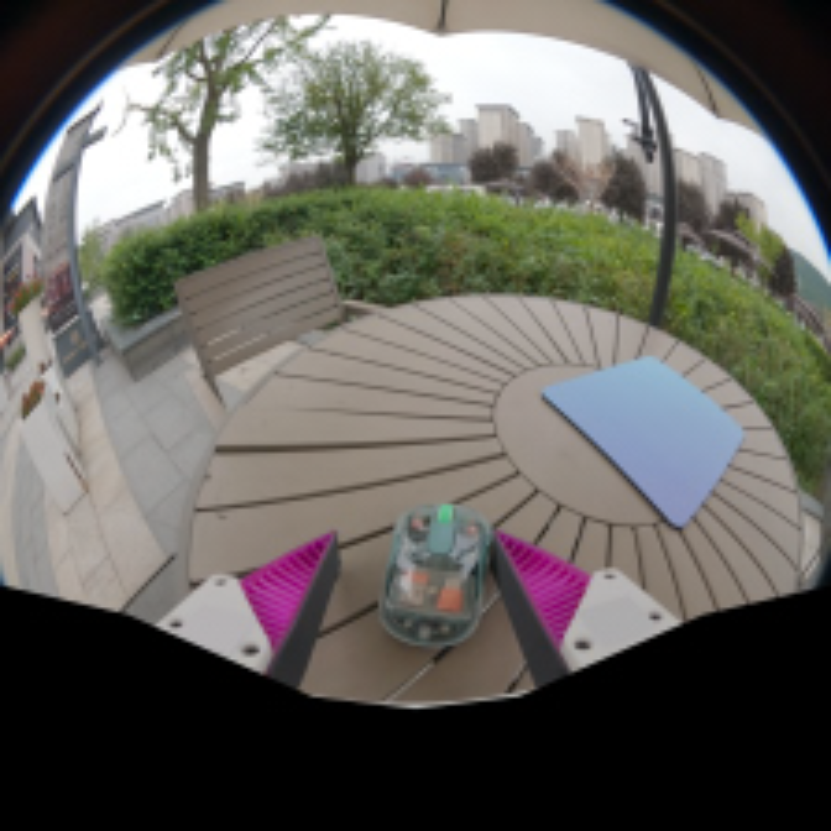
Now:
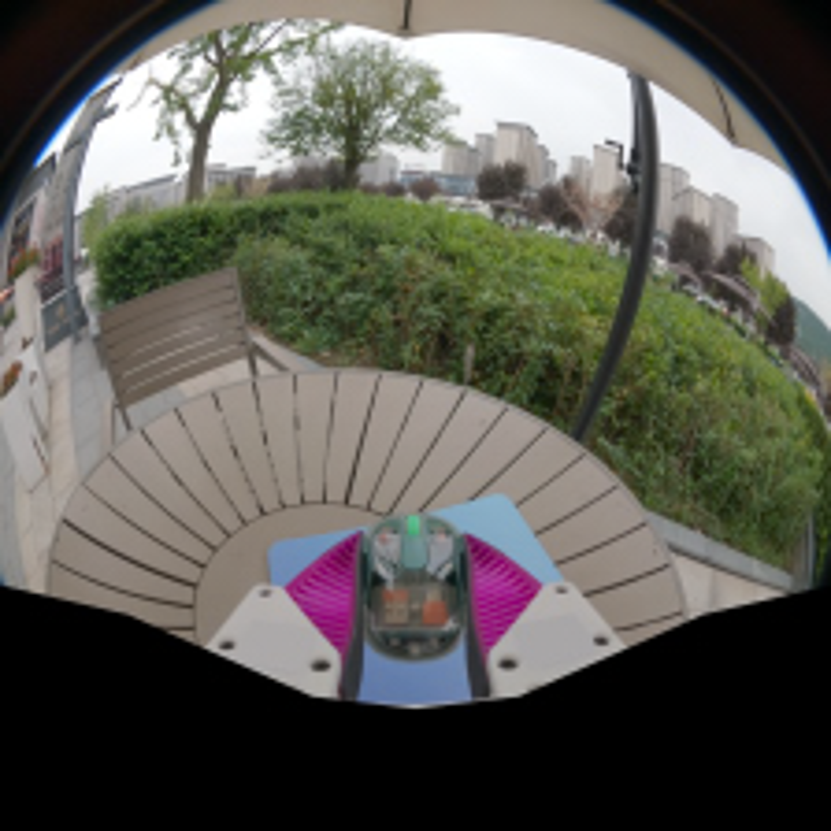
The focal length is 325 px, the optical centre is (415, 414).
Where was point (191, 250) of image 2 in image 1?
[213, 256]
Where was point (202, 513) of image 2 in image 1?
[454, 382]
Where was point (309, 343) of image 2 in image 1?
hidden
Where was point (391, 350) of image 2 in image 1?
hidden
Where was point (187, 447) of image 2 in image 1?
[390, 346]
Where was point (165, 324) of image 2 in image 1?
[253, 290]
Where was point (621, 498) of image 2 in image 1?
[708, 366]
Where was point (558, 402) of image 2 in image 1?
hidden
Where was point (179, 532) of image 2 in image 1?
[440, 399]
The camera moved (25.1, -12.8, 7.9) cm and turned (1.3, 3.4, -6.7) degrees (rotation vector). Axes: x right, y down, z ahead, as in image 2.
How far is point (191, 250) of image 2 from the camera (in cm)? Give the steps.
In image 1: (213, 256)
Lens distortion: too large to triangulate
Depth by eye ≈ 224.3 cm
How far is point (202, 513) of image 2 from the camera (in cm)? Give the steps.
In image 1: (454, 382)
Lens distortion: too large to triangulate
Depth by eye ≈ 27.7 cm
